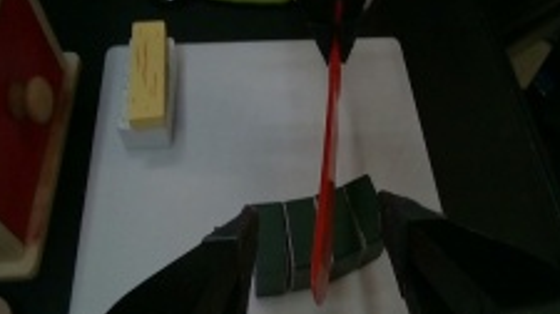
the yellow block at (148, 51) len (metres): 0.082
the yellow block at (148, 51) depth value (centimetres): 33.2
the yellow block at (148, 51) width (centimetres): 3.2
